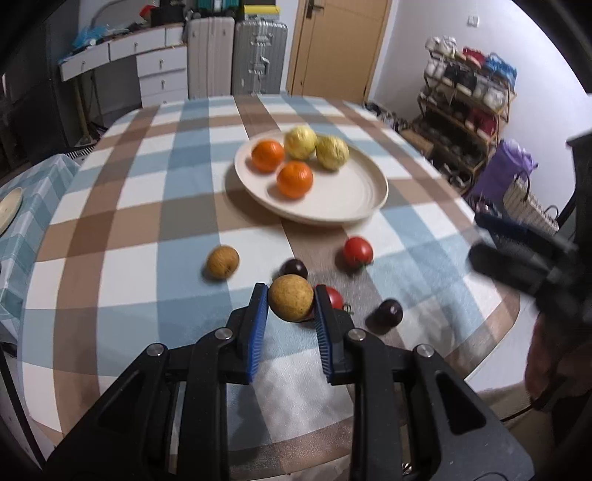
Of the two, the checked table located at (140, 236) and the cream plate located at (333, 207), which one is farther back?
The cream plate.
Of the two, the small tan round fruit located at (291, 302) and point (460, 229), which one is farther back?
Point (460, 229).
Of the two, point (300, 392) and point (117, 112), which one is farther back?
Point (117, 112).
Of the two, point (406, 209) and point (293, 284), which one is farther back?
Point (406, 209).
